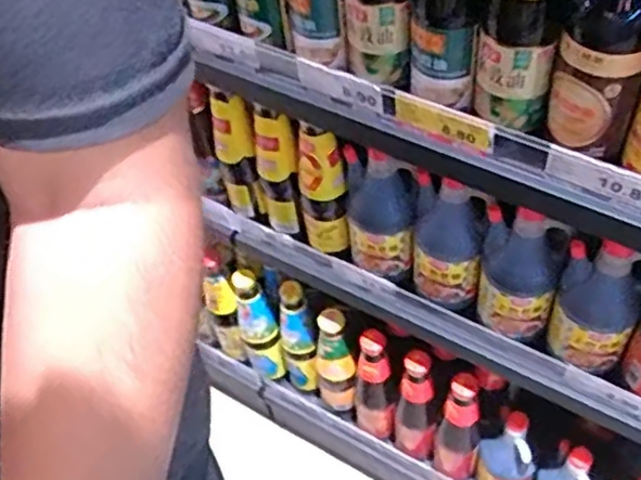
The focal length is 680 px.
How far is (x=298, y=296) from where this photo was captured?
3.353 feet

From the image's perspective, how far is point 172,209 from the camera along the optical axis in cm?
26.4

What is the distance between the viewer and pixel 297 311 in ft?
3.381

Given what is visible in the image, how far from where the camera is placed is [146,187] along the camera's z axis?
25.7 cm

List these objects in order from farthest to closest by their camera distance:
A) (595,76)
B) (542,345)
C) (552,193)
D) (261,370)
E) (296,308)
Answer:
(261,370) → (296,308) → (542,345) → (552,193) → (595,76)

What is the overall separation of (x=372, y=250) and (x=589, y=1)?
0.419 metres

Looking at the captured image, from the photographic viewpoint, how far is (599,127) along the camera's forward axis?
505mm

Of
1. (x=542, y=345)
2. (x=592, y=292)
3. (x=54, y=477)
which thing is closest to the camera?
(x=54, y=477)

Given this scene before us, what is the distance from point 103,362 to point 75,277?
3.4cm

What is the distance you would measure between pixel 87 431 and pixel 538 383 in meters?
0.613

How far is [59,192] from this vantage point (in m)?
0.260

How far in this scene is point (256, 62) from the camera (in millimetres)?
666

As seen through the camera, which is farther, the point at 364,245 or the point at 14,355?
the point at 364,245

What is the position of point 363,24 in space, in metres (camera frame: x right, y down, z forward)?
(0.037, -0.179, 0.559)

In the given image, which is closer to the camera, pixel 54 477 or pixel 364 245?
pixel 54 477

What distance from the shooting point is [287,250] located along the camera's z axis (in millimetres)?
901

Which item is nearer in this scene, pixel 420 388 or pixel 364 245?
pixel 364 245

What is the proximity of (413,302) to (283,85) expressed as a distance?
0.315 meters

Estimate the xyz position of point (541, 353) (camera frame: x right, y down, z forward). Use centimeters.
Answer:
(25.2, 12.9, 74.8)

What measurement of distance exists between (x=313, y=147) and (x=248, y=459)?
740 mm

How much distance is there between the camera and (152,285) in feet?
0.864

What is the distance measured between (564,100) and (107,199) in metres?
0.370

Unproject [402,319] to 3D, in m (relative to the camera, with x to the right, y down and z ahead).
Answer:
(0.104, 0.099, 0.843)
